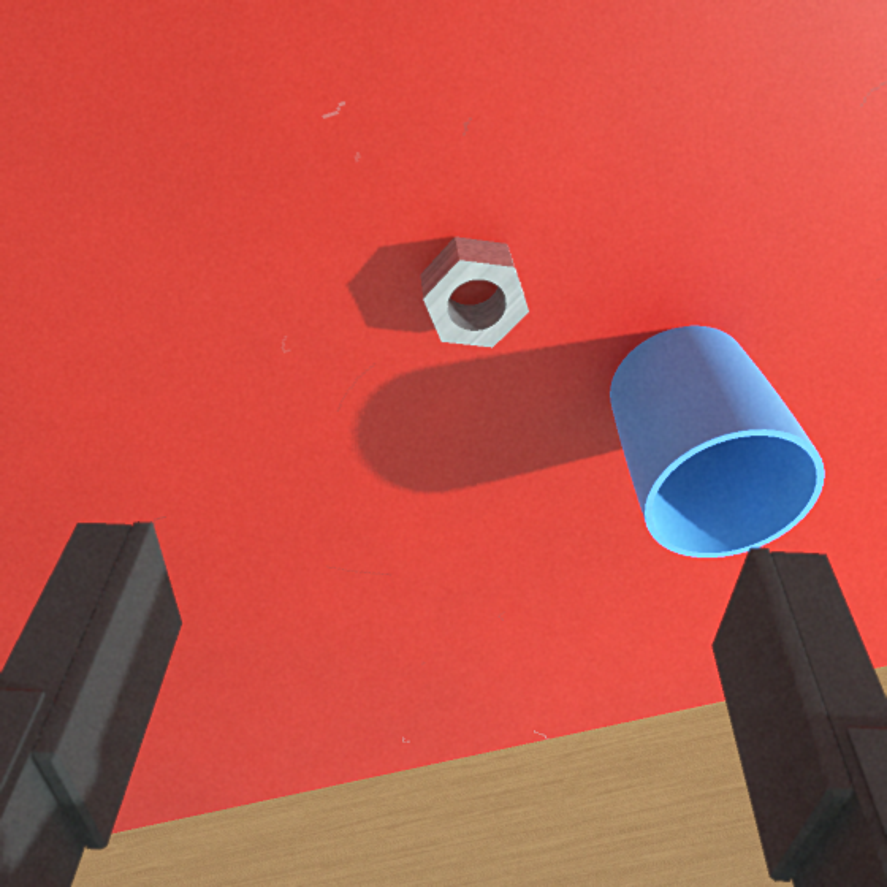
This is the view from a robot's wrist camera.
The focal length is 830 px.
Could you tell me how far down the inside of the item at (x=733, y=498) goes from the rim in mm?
35
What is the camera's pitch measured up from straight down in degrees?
41
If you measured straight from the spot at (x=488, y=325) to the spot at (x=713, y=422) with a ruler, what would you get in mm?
49
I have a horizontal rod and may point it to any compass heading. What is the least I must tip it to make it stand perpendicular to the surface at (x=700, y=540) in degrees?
1
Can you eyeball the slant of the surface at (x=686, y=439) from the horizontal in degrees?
90
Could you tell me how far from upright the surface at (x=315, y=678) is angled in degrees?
90
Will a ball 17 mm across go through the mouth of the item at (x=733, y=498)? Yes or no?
yes
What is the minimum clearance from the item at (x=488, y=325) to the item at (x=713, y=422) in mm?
32
